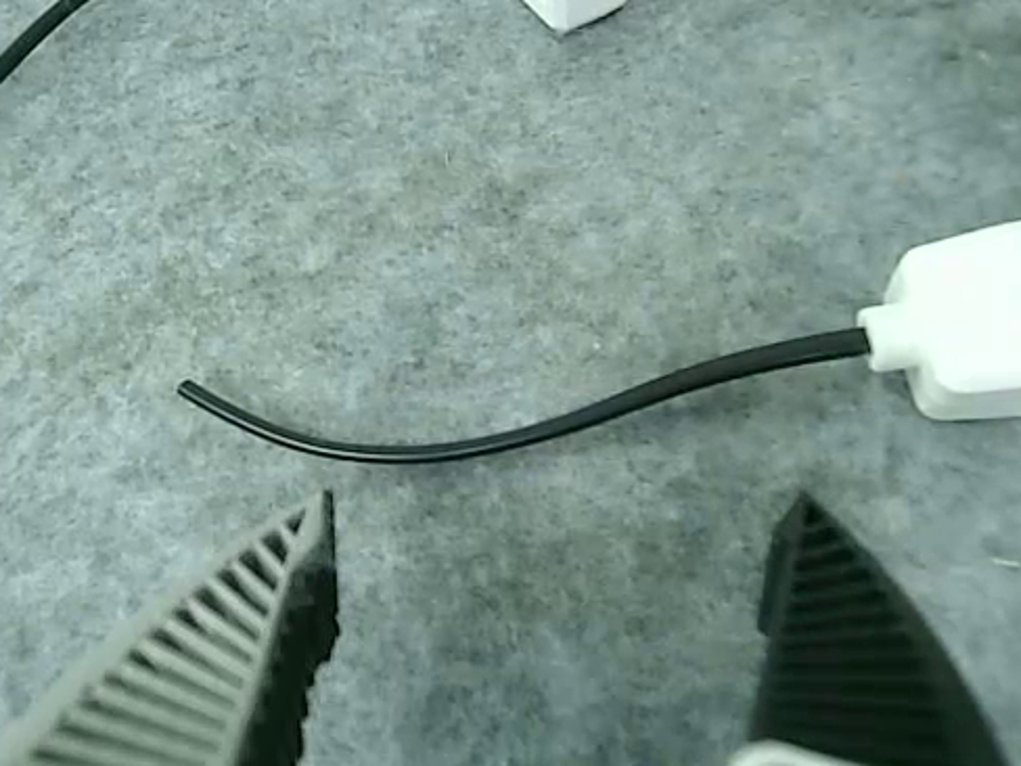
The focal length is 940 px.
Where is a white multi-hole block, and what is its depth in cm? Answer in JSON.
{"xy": [994, 314], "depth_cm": 15.4}
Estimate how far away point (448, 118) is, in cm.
21.6
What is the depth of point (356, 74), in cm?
22.8
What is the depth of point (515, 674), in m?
0.158
